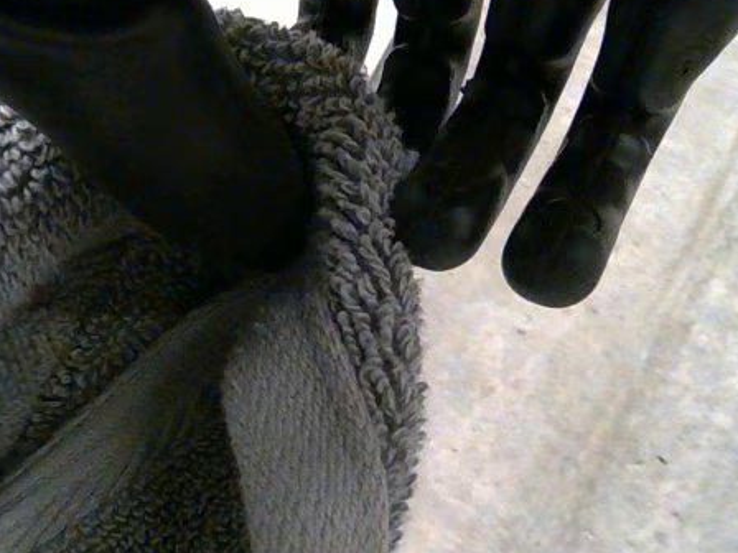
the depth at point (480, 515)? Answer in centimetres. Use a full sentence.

In camera coordinates, point (480, 515) has a depth of 76.2 cm.

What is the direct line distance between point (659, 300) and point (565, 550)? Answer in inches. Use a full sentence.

Between point (659, 300) and point (565, 550), the distance is 11.9 in.

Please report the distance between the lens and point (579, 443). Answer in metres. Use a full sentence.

The distance between the lens and point (579, 443) is 0.737 m.

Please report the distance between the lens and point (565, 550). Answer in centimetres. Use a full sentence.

The z-distance from the camera to point (565, 550) is 70.5 cm.

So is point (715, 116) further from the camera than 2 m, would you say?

no

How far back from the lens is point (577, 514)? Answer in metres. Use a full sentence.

From the viewpoint of this photo, point (577, 514) is 0.712 m away.

